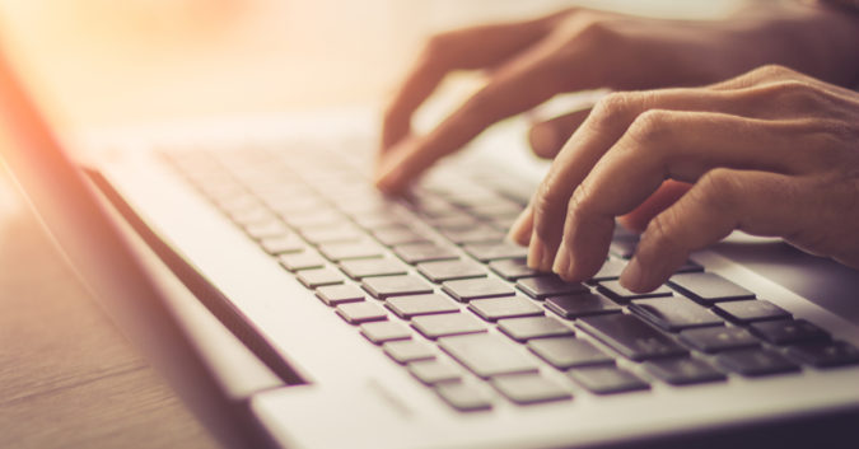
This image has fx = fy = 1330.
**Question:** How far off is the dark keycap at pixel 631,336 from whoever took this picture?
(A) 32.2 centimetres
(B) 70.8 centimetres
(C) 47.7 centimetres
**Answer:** (A) 32.2 centimetres

